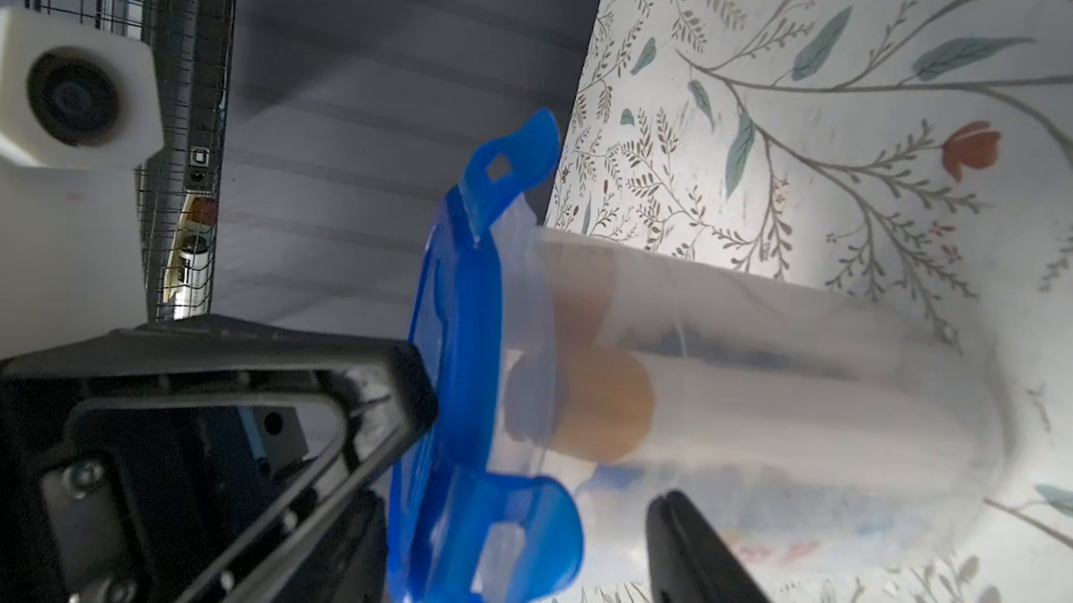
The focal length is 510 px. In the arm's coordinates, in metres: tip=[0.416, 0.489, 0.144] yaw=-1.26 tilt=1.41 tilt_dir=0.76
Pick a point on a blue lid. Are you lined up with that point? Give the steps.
Blue lid: pixel (483, 528)
Where the gripper would land if lowered straight down: (768, 535)
Error right in the picture ≈ 0.010 m, ignoring height (the point only appears left of the landing spot because of the viewpoint)
Error up in the picture ≈ -0.003 m
Picture right, in the arm's axes = (cos(yaw), sin(yaw)) = (cos(-1.26), sin(-1.26)) = (0.306, -0.952)
Picture up, in the arm's axes = (-sin(yaw), cos(yaw)) = (0.952, 0.306)
Move = error right · picture right + error up · picture up = 0.010 · (0.306, -0.952) + (-0.003) · (0.952, 0.306) = (0.000, -0.010) m
New position = tip + move = (0.416, 0.489) + (0.000, -0.010) = (0.416, 0.479) m
Distance to move = √(0.000² + (-0.010)²) = 0.010 m
Lined up (within 0.02 m)? 0.010 < 0.02, so yes
